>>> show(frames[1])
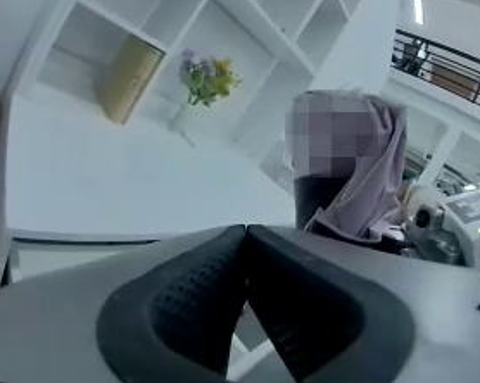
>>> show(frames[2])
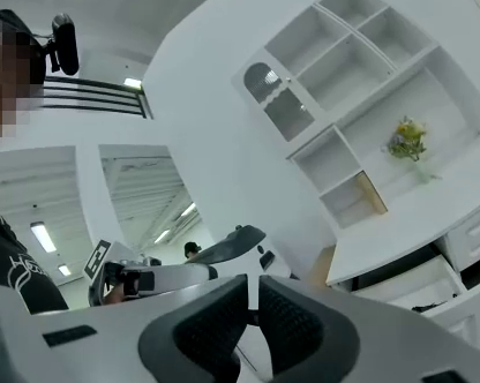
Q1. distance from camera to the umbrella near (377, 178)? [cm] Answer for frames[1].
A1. about 16.0 centimeters

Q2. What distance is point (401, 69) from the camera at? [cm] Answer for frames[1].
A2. about 418.8 centimeters

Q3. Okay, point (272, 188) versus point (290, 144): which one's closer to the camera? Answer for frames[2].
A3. point (290, 144)

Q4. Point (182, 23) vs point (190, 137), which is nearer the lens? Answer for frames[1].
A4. point (182, 23)

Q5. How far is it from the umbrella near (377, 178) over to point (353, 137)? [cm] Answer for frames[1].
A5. about 3.1 centimeters

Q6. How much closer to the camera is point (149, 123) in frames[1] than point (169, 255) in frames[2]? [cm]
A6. 471.7 centimeters

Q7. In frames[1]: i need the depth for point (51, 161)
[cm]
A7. about 39.9 centimeters

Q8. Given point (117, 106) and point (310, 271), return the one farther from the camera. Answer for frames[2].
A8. point (117, 106)

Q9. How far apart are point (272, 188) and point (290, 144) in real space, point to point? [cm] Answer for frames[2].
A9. about 44.9 centimeters

